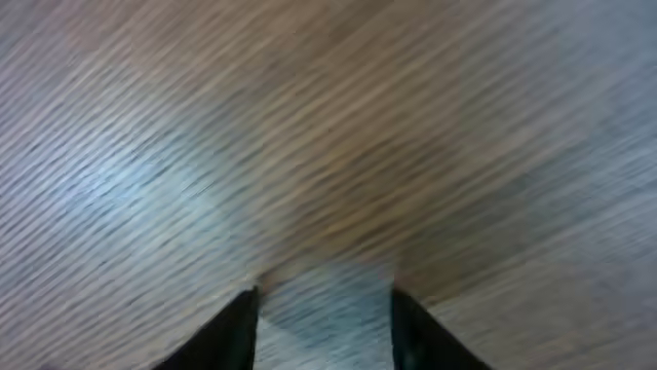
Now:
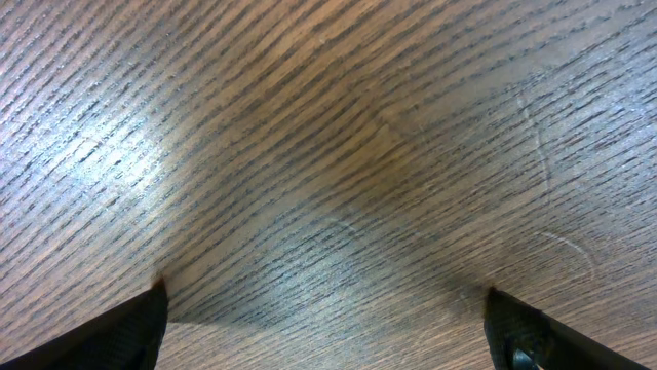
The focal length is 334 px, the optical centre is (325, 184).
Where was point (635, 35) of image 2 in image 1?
out of view
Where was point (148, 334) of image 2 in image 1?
on the gripper
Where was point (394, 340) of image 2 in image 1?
out of view
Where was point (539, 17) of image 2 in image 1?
out of view
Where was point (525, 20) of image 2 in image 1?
out of view
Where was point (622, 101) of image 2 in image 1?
out of view
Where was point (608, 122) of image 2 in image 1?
out of view
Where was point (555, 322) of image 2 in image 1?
on the gripper
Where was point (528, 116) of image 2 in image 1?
out of view
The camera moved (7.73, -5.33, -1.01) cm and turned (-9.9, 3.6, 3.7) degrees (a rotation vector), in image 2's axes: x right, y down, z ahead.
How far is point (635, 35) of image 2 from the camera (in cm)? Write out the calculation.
In image 1: out of view, so can't triangulate
Depth by eye: about 6.7 cm
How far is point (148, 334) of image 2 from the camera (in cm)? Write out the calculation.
In image 1: it moves with the camera, so can't triangulate
Depth by eye: about 8.6 cm
